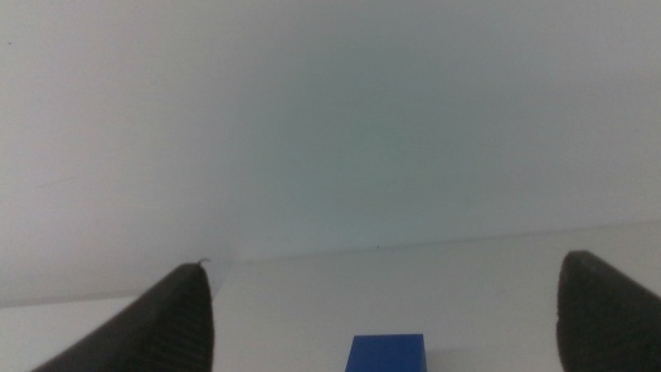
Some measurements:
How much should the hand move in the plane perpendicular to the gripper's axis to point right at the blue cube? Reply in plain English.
The horizontal and vertical correction to target the blue cube is 1.0 cm to the right and 19.3 cm down.
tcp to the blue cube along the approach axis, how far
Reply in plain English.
The approach depth from the fingertips to the blue cube is about 20.8 cm.
